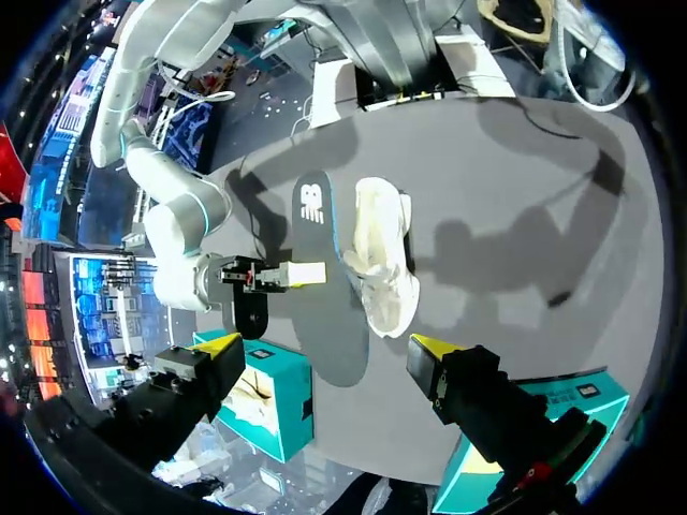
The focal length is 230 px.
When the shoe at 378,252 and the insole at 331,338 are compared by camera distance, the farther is the shoe.
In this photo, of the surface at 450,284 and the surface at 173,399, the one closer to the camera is the surface at 173,399.
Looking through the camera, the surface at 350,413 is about 46.9 cm away.
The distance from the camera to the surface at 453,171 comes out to 38.8 cm.
